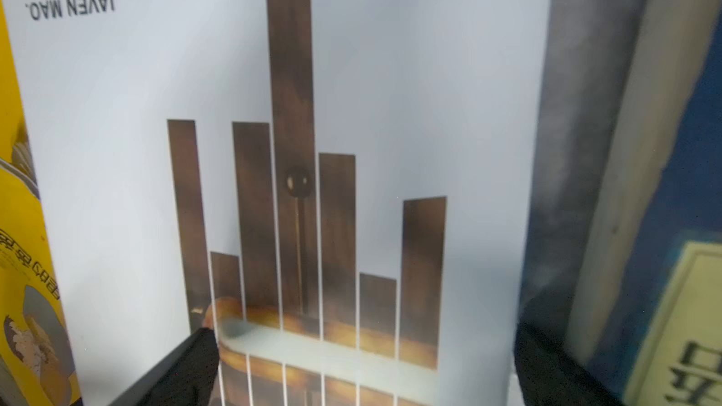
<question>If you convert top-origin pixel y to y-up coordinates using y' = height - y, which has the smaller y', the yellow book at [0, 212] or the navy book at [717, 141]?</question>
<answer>the yellow book</answer>
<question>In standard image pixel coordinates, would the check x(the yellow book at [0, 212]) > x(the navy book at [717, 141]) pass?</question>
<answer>no</answer>
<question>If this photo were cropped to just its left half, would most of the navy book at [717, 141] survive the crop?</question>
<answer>no</answer>
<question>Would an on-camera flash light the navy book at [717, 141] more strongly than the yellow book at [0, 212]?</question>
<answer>yes</answer>
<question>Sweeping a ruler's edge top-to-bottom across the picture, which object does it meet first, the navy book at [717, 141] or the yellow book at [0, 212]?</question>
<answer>the navy book</answer>
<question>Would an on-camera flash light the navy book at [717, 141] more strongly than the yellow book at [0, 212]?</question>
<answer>yes</answer>
